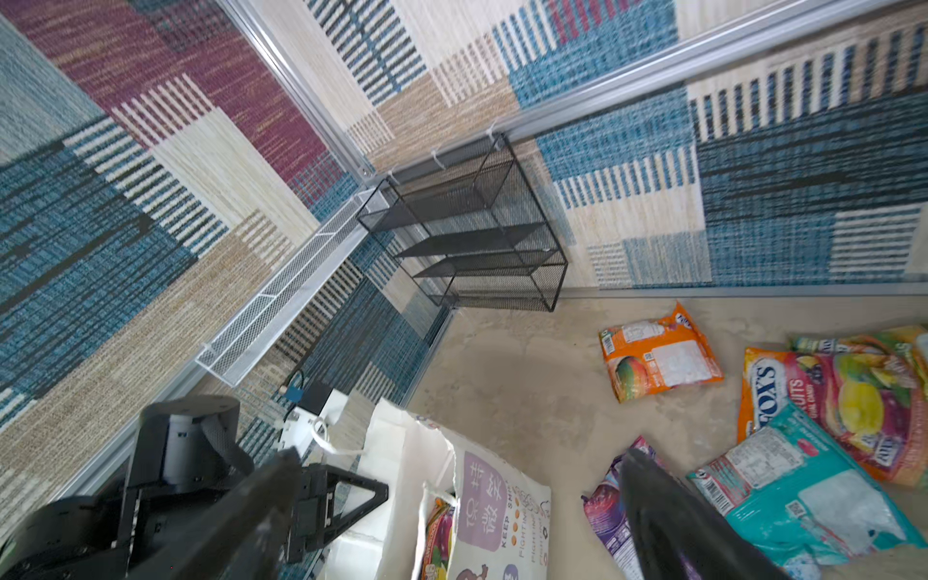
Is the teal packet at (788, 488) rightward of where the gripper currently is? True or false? true
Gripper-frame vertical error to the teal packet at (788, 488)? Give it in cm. 24 centimeters down
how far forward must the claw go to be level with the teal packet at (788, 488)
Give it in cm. about 15 centimeters
